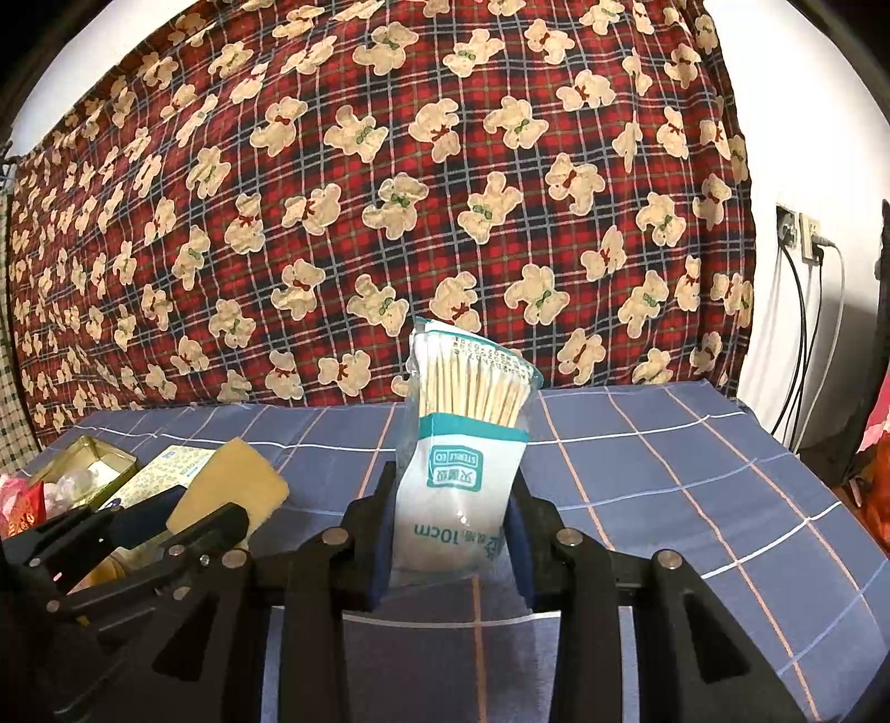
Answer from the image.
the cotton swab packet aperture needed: 0.041 metres
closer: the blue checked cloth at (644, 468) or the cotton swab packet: the cotton swab packet
